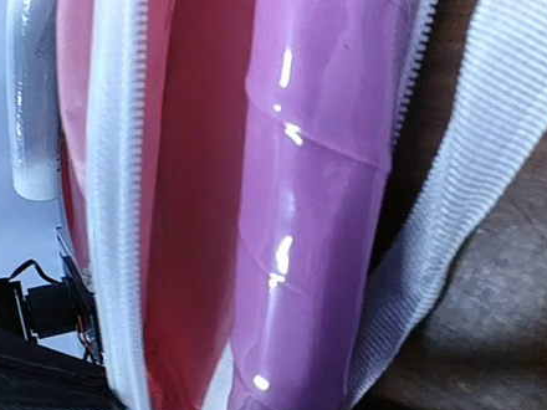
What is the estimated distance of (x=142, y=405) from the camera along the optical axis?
101mm

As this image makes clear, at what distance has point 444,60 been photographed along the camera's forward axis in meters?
0.07

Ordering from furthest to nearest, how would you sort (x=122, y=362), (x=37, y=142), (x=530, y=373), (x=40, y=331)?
1. (x=40, y=331)
2. (x=37, y=142)
3. (x=122, y=362)
4. (x=530, y=373)

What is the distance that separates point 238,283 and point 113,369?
0.05 meters

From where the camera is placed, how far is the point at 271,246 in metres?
0.07

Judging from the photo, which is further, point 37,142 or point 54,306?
point 54,306

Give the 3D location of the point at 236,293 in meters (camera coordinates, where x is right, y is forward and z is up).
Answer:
(-0.007, 0.079, -0.017)

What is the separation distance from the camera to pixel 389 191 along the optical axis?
81mm

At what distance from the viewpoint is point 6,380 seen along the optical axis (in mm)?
87

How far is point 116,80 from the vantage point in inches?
2.76

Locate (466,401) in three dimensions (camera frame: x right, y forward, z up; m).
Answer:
(0.038, 0.070, -0.038)

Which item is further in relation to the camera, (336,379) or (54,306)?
(54,306)

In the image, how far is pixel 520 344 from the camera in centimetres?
6.1

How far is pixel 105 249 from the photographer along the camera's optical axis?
0.267 ft

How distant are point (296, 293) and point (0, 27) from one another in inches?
27.09

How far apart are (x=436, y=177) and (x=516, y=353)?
34mm

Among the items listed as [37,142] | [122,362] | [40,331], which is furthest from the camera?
[40,331]

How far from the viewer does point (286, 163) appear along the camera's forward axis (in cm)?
6.4

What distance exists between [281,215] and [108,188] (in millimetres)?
35

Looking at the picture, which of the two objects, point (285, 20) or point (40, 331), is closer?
point (285, 20)

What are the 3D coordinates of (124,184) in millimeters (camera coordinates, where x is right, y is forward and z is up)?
(-28, 77, 4)

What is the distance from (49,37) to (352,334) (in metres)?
0.32

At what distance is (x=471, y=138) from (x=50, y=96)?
0.35m
